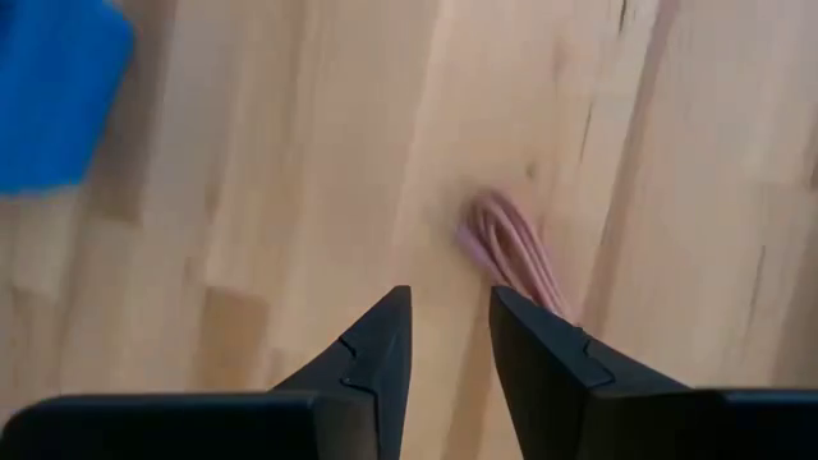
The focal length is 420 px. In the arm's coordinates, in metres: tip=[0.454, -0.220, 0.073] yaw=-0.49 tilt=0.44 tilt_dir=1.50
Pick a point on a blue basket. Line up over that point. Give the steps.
Blue basket: at (67, 37)
Going straight down, the gripper lands at: (472, 280)
Offset right in the picture ~ -0.169 m
Offset up in the picture ~ 0.102 m
Picture right, in the arm's axes = (cos(yaw), sin(yaw)) = (cos(-0.49), sin(-0.49)) = (0.882, -0.471)
Picture up, in the arm's axes = (-sin(yaw), cos(yaw)) = (0.471, 0.882)
Move = offset right * picture right + offset up * picture up = -0.169 * (0.882, -0.471) + 0.102 * (0.471, 0.882) = (-0.101, 0.170) m
Target = tip + move = (0.454, -0.220) + (-0.101, 0.170) = (0.353, -0.050) m
Length of the move = sqrt((-0.101)**2 + 0.170**2) = 0.198 m
Already lined up (within 0.02 m)? 0.198 >= 0.02, so no
